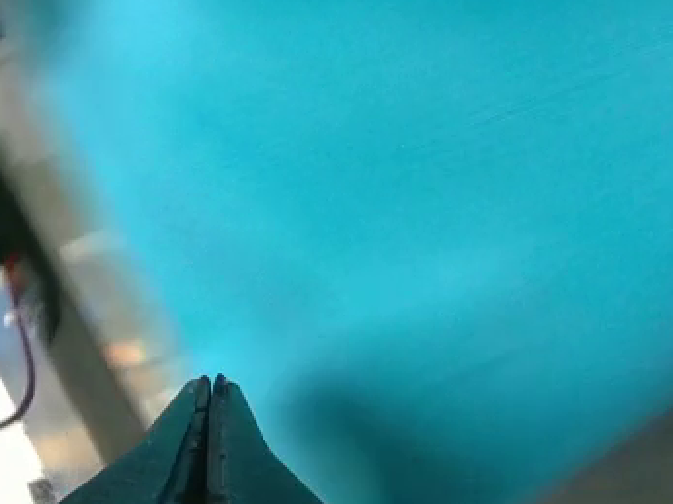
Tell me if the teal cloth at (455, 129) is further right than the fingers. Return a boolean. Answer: true
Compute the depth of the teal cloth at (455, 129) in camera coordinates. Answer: 13 centimeters
